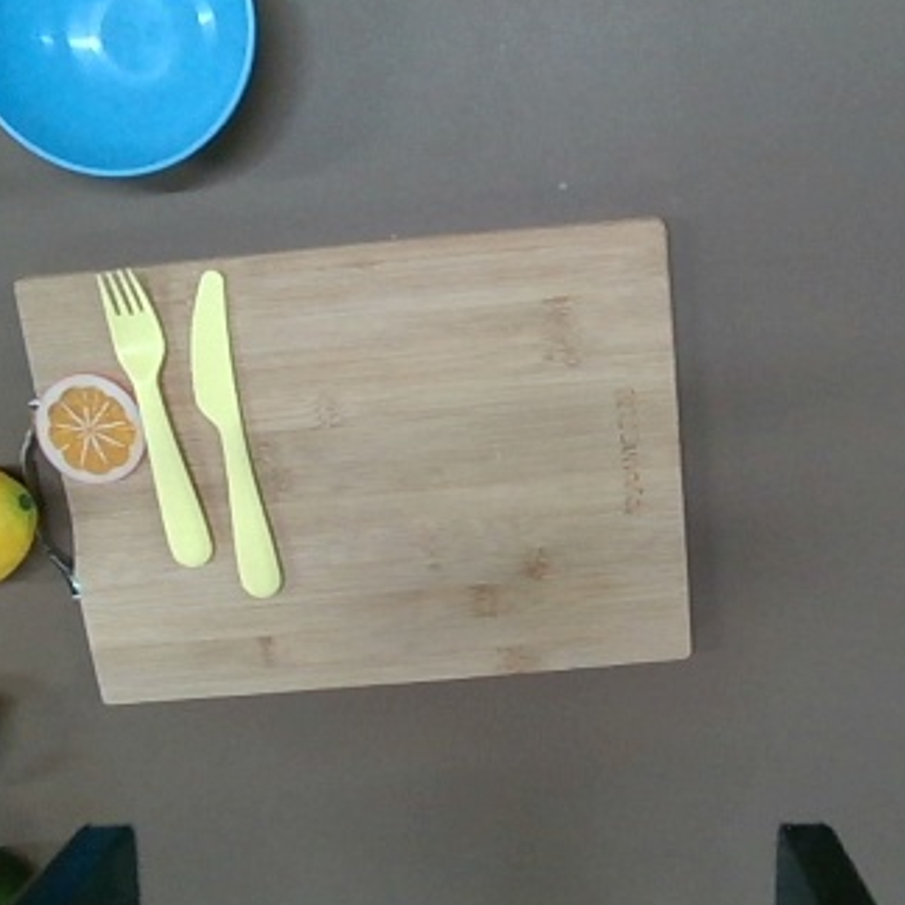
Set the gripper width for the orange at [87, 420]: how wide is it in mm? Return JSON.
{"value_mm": 54}

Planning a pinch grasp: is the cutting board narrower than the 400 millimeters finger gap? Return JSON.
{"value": true}

